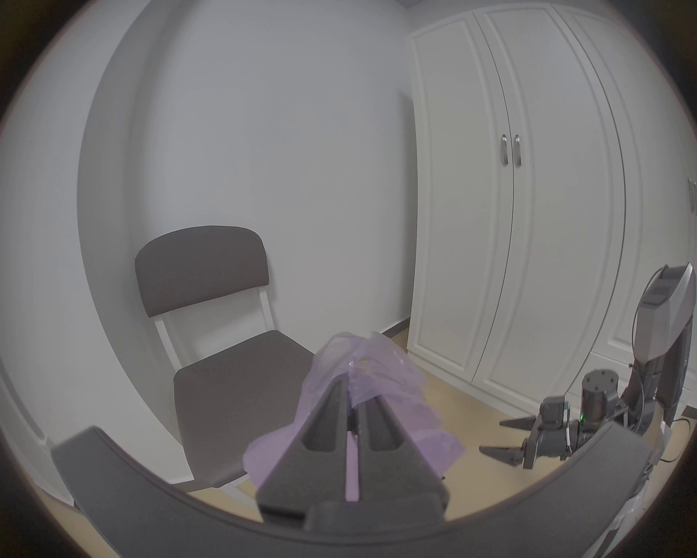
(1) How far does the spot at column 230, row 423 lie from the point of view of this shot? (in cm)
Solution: 27.5 cm
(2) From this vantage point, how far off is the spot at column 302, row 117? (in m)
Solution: 0.570 m
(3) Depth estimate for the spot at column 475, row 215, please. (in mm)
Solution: 596 mm
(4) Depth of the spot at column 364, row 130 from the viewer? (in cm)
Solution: 74.7 cm
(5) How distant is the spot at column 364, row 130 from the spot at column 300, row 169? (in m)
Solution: 0.405 m
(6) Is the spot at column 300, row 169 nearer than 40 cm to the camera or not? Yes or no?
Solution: No
